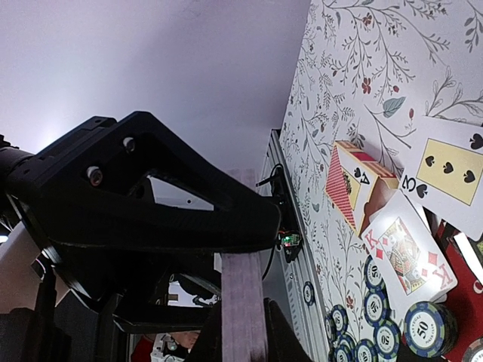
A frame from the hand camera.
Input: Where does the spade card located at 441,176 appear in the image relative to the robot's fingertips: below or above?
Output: The spade card located at 441,176 appears above the robot's fingertips in the image.
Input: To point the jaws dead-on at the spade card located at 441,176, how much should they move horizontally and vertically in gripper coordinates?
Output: The in-plane displacement from the gripper axis to the spade card located at 441,176 amounts to 5.2 inches to the right and 1.2 inches up.
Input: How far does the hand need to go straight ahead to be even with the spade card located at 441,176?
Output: About 2.4 inches, forward only.
